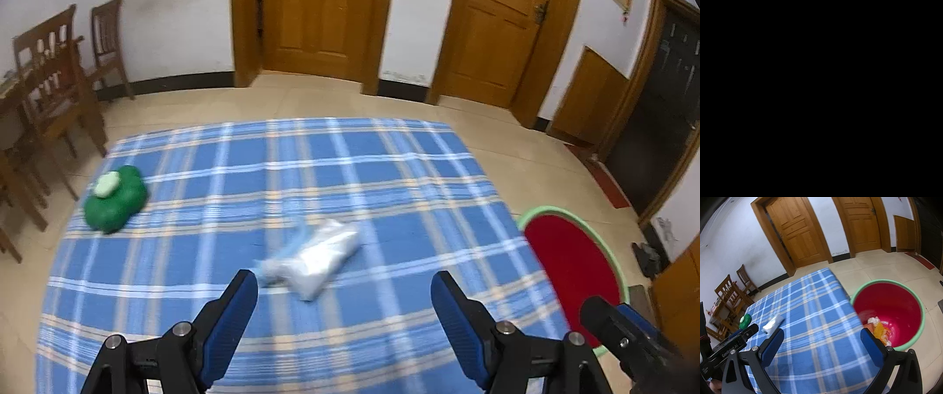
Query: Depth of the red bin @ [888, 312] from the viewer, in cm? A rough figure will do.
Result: 36 cm.
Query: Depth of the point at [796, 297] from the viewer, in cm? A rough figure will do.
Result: 34 cm.
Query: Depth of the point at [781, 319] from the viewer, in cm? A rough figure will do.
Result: 27 cm.
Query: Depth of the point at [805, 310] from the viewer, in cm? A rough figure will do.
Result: 27 cm.
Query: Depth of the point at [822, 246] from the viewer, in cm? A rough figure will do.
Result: 161 cm.
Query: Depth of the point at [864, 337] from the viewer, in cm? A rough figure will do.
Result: 10 cm.
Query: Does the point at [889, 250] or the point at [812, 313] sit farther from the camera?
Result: The point at [889, 250].
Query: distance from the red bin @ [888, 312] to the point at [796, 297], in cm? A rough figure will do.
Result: 41 cm.
